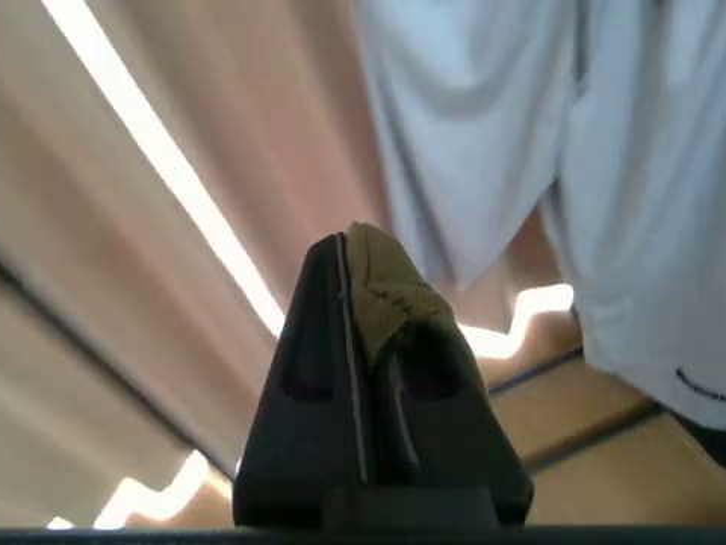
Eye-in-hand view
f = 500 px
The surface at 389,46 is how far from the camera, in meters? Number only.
0.597
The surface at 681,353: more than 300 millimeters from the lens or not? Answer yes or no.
Yes.
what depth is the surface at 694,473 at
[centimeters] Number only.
88.2
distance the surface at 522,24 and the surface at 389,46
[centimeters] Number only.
15.7
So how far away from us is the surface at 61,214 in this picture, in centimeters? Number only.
62.2
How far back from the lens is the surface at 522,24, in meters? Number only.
0.509
